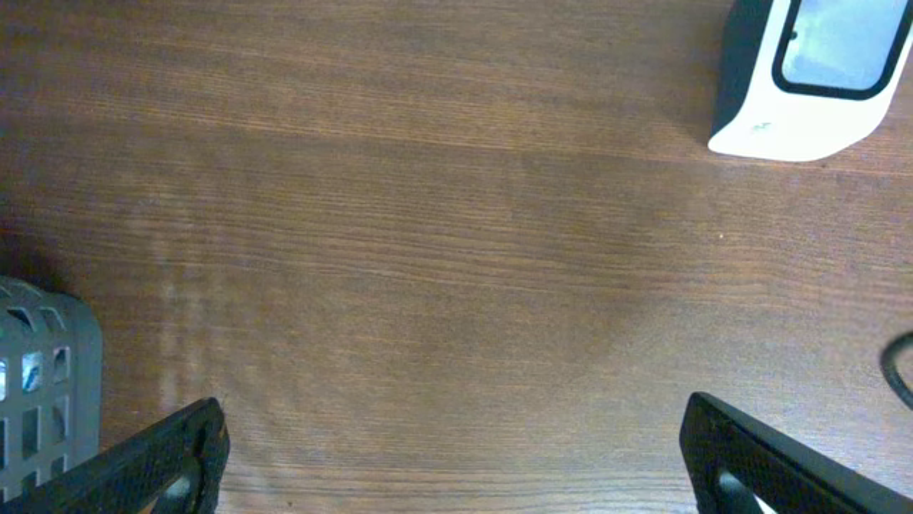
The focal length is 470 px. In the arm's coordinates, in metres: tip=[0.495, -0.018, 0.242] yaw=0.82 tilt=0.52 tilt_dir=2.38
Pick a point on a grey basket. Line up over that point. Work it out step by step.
Grey basket: pixel (49, 326)
Spot straight below the gripper: (452, 326)
Error right in the picture ≈ -0.255 m
Error up in the picture ≈ 0.000 m
Picture right, in the arm's axes = (cos(yaw), sin(yaw)) = (cos(0.82), sin(0.82)) = (0.682, 0.731)
Picture up, in the arm's axes = (-sin(yaw), cos(yaw)) = (-0.731, 0.682)
Move = error right * picture right + error up * picture up = -0.255 * (0.682, 0.731) + 0.000 * (-0.731, 0.682) = (-0.174, -0.186) m
Target = tip + move = (0.495, -0.018) + (-0.174, -0.186) = (0.321, -0.204) m
Length of the move = sqrt((-0.174)^2 + (-0.186)^2) = 0.255 m
Lined up before the move (within 0.02 m)? 0.255 >= 0.02, so no
